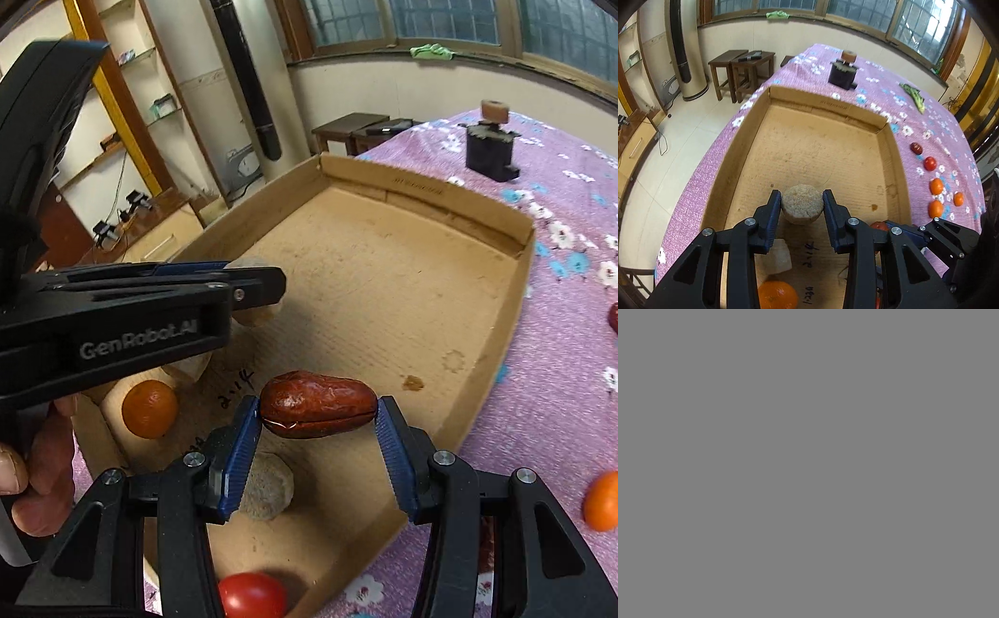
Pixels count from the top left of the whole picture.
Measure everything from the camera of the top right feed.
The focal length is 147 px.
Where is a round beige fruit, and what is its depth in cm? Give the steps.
Location: (802, 203)
Edge pixels: (802, 183), (802, 225)
Span in the image = 225 - 183 = 42 px
Actual span ≈ 3.4 cm
Distance from the camera = focal length · actual span / span in the image = 147 · 3.4 / 42 = 11.9 cm
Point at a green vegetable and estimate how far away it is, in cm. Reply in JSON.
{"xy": [913, 95], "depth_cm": 38.0}
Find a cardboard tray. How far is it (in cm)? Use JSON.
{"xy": [827, 107], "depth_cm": 21.5}
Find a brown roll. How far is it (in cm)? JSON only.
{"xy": [849, 57], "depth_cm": 25.3}
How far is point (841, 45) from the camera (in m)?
0.952
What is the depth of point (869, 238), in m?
0.062
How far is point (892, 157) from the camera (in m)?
0.189
